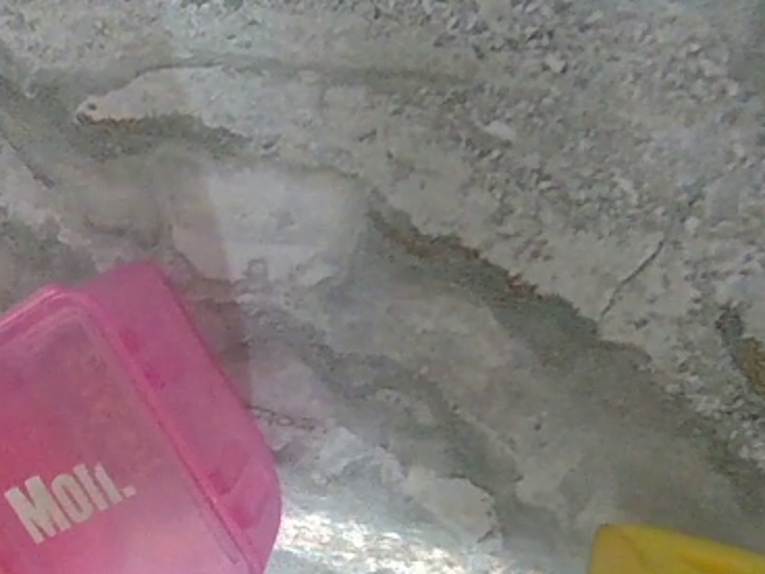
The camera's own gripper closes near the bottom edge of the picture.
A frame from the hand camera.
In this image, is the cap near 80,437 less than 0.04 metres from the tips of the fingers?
Yes

